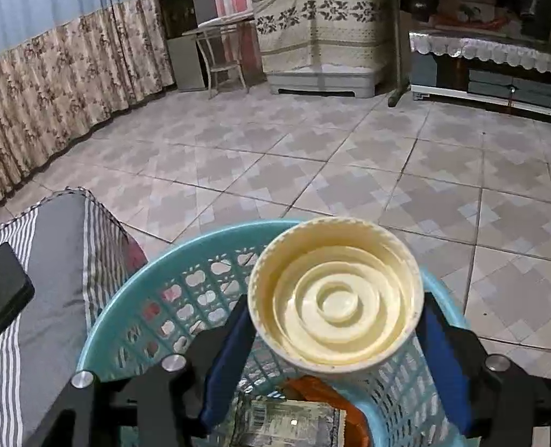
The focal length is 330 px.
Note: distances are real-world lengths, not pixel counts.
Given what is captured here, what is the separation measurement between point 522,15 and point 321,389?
1760mm

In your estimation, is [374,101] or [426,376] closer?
[426,376]

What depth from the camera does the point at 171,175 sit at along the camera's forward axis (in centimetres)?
149.6

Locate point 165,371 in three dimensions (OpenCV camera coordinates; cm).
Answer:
(-2.8, 3.6, 7.3)

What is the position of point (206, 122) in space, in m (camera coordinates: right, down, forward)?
(-0.437, -0.610, 1.954)

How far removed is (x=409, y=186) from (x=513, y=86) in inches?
40.17

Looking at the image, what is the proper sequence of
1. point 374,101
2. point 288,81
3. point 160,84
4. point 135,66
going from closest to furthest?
point 374,101 → point 288,81 → point 135,66 → point 160,84

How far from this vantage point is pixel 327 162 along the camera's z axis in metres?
1.32

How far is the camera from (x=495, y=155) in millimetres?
1142

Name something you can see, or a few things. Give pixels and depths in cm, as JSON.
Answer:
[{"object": "cream cup", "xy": [336, 292], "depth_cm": 11.8}, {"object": "flat printed wrapper", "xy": [288, 442], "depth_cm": 28.7}]

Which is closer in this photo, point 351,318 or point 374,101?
point 351,318

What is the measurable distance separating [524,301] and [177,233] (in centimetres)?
109.7

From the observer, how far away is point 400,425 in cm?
24.9

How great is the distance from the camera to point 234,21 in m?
2.09

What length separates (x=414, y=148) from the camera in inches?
50.77

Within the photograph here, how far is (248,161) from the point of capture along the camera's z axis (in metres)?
1.44

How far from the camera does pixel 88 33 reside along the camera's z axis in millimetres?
2032

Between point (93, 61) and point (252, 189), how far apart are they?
2073mm
